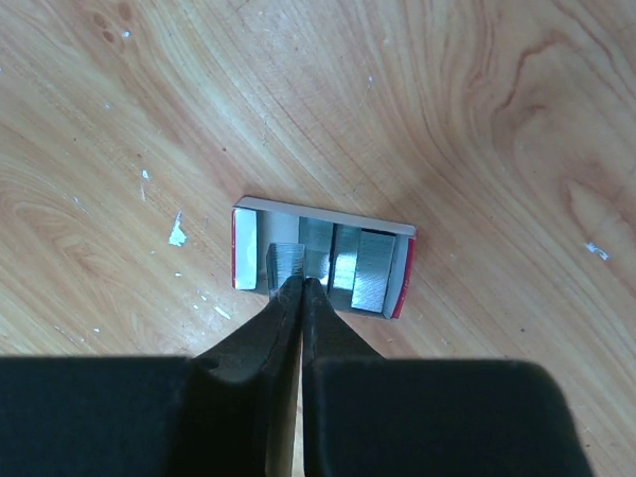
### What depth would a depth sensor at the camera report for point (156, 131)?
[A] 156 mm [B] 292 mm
[A] 156 mm

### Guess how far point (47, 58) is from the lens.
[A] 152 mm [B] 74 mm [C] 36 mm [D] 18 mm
[A] 152 mm

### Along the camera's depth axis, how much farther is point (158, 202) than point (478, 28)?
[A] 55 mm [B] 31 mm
[A] 55 mm

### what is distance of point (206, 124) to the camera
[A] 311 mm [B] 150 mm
[B] 150 mm

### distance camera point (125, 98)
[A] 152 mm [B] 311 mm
[A] 152 mm

